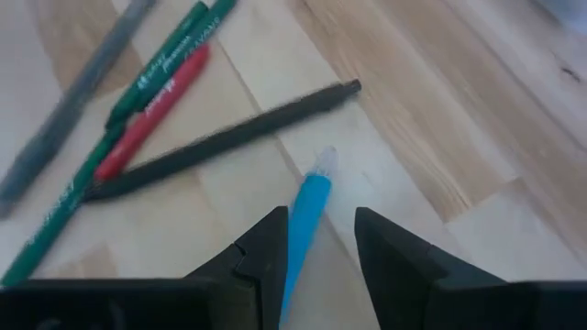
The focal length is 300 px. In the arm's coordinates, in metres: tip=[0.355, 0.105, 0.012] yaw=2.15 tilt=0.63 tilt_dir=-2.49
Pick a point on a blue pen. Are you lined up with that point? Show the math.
Blue pen: at (301, 223)
Spot straight below the gripper: (321, 222)
Gap right in the picture ≈ -0.009 m
Gap up in the picture ≈ -0.001 m
Picture right, in the arm's axes = (cos(yaw), sin(yaw)) = (cos(2.15), sin(2.15)) = (-0.547, 0.837)
Picture up, in the arm's axes = (-sin(yaw), cos(yaw)) = (-0.837, -0.547)
Move = gap right × picture right + gap up × picture up = -0.009 × (-0.547, 0.837) + (-0.001) × (-0.837, -0.547) = (0.006, -0.007) m
Goal = tip + move = (0.355, 0.105) + (0.006, -0.007) = (0.361, 0.098) m
Distance to move = √(0.006² + (-0.007)²) = 0.009 m
Lined up (within 0.02 m)? 0.009 < 0.02, so yes
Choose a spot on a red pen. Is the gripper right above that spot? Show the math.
Red pen: at (151, 112)
Spot straight below the gripper: (321, 222)
Gap right in the picture ≈ -0.085 m
Gap up in the picture ≈ 0.056 m
Picture right, in the arm's axes = (cos(yaw), sin(yaw)) = (cos(2.15), sin(2.15)) = (-0.547, 0.837)
Picture up, in the arm's axes = (-sin(yaw), cos(yaw)) = (-0.837, -0.547)
Move = gap right × picture right + gap up × picture up = -0.085 × (-0.547, 0.837) + 0.056 × (-0.837, -0.547) = (0.000, -0.102) m
Goal = tip + move = (0.355, 0.105) + (0.000, -0.102) = (0.355, 0.003) m
Distance to move = √(0.000² + (-0.102)²) = 0.102 m
Lined up (within 0.02 m)? 0.102 ≥ 0.02, so no
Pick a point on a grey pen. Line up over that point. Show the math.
Grey pen: at (73, 99)
Spot straight below the gripper: (321, 222)
Gap right in the picture ≈ -0.131 m
Gap up in the picture ≈ 0.066 m
Picture right, in the arm's axes = (cos(yaw), sin(yaw)) = (cos(2.15), sin(2.15)) = (-0.547, 0.837)
Picture up, in the arm's axes = (-sin(yaw), cos(yaw)) = (-0.837, -0.547)
Move = gap right × picture right + gap up × picture up = -0.131 × (-0.547, 0.837) + 0.066 × (-0.837, -0.547) = (0.016, -0.146) m
Goal = tip + move = (0.355, 0.105) + (0.016, -0.146) = (0.371, -0.041) m
Distance to move = √(0.016² + (-0.146)²) = 0.147 m
Lined up before the move (within 0.02 m)? 0.147 ≥ 0.02, so no
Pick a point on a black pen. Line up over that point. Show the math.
Black pen: at (225, 138)
Spot straight below the gripper: (321, 222)
Gap right in the picture ≈ -0.046 m
Gap up in the picture ≈ 0.040 m
Picture right, in the arm's axes = (cos(yaw), sin(yaw)) = (cos(2.15), sin(2.15)) = (-0.547, 0.837)
Picture up, in the arm's axes = (-sin(yaw), cos(yaw)) = (-0.837, -0.547)
Move = gap right × picture right + gap up × picture up = -0.046 × (-0.547, 0.837) + 0.040 × (-0.837, -0.547) = (-0.008, -0.060) m
Goal = tip + move = (0.355, 0.105) + (-0.008, -0.060) = (0.347, 0.045) m
Distance to move = √((-0.008)² + (-0.060)²) = 0.061 m
Lined up before the move (within 0.02 m)? 0.061 ≥ 0.02, so no
